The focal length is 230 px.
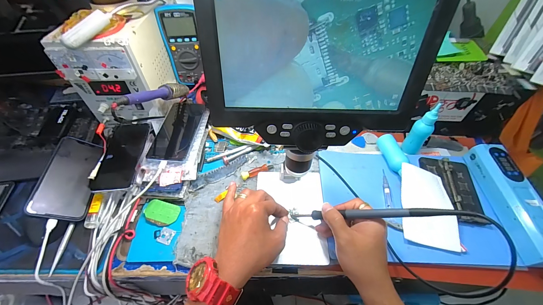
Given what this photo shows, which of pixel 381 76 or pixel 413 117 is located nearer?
pixel 381 76

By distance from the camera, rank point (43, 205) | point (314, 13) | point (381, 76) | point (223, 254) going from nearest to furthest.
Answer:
point (314, 13), point (381, 76), point (223, 254), point (43, 205)

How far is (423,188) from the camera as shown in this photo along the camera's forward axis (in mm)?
417

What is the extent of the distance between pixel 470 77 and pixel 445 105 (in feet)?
0.196

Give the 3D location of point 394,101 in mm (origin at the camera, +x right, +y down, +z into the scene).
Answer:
(108, -44, 203)

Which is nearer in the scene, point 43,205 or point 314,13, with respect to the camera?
point 314,13

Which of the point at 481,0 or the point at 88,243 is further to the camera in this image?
the point at 481,0

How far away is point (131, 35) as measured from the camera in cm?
41.3

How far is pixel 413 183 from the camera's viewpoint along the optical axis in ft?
1.371

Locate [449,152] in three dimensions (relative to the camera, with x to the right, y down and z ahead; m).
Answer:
(0.378, 0.000, 0.493)

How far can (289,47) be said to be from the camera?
0.179m

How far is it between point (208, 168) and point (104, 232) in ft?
0.661

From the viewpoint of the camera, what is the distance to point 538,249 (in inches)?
13.36

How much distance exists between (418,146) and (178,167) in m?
0.470

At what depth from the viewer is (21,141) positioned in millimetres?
488

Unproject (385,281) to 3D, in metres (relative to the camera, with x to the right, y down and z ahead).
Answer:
(0.146, 0.165, 0.296)

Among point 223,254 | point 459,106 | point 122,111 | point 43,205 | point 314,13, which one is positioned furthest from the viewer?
point 122,111

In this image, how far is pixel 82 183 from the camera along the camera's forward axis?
0.433 m

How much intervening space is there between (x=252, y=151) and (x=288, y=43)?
1.074 feet

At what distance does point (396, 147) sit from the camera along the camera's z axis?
459 mm

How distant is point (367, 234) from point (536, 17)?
19.78 inches

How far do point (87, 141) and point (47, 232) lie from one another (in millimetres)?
188

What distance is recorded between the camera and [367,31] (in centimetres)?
17.2
